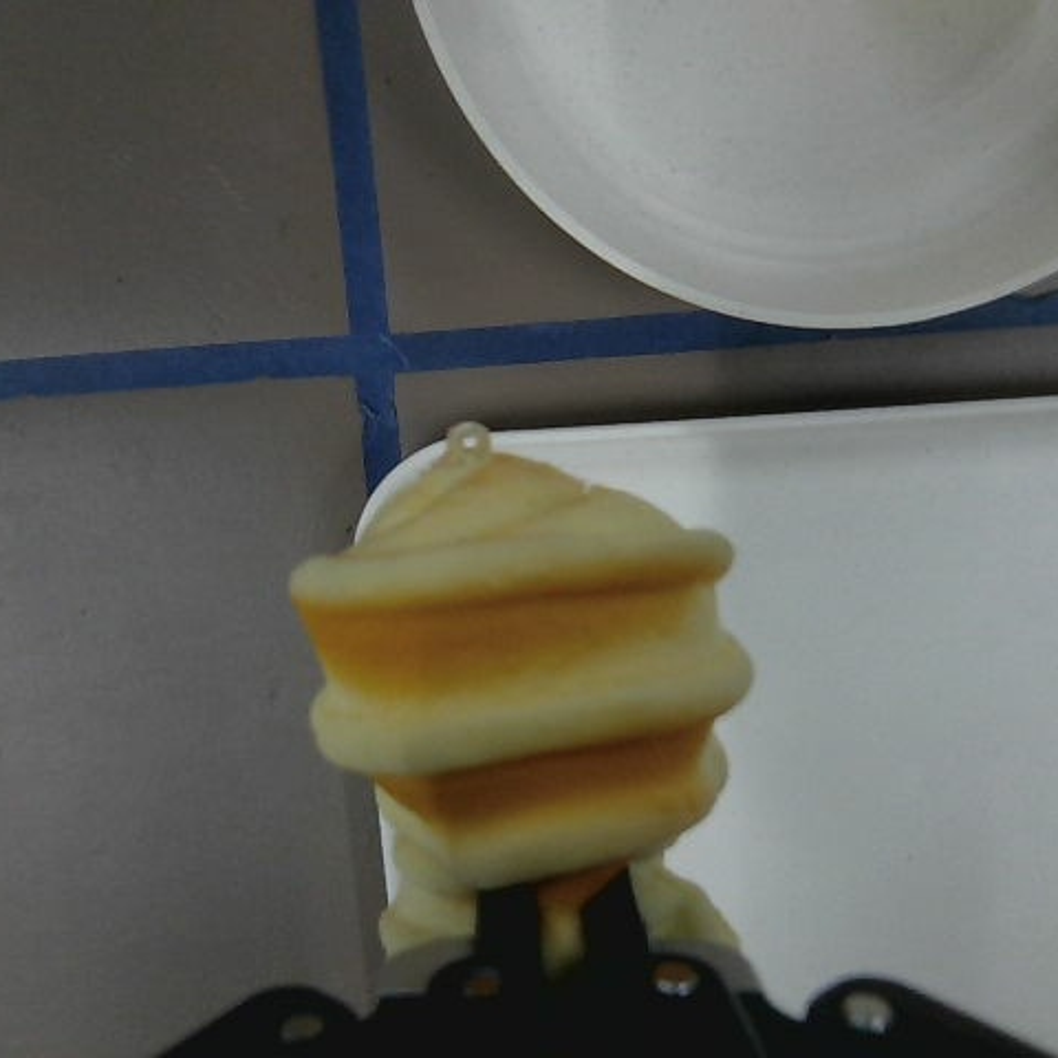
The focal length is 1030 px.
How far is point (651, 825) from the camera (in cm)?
13.7
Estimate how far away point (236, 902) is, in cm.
30.5
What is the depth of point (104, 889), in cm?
30.5
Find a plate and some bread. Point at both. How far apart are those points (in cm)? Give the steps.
Plate: at (807, 164), depth ≈ 24.3 cm
Bread: at (534, 666), depth ≈ 13.3 cm
Difference across the image ≈ 12.6 cm
Depth difference = 24.3 - 13.3 = 11.0 cm
Distance = √(difference across the image² + depth difference²) = √(12.6² + 11.0²) = 16.7 cm
